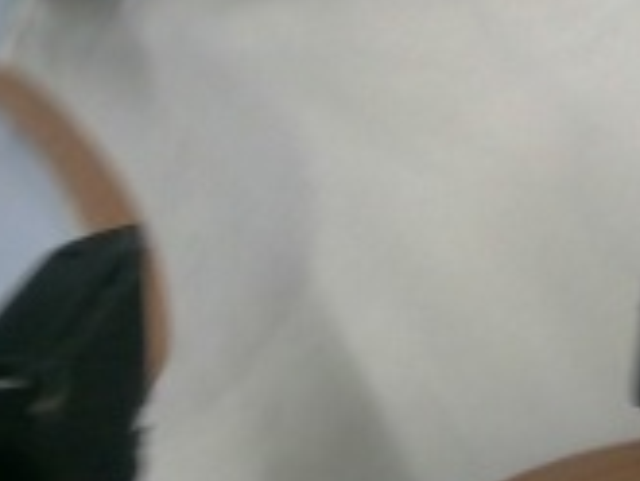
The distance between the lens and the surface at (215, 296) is 7 inches.
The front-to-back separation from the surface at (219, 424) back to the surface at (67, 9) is 4 inches.
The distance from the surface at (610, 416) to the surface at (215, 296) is 3 inches.
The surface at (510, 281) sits 7 inches from the camera.
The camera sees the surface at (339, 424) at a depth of 6 inches.
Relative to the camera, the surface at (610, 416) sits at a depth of 6 inches.
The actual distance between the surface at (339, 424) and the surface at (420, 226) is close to 2 inches.
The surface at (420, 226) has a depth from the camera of 7 inches.
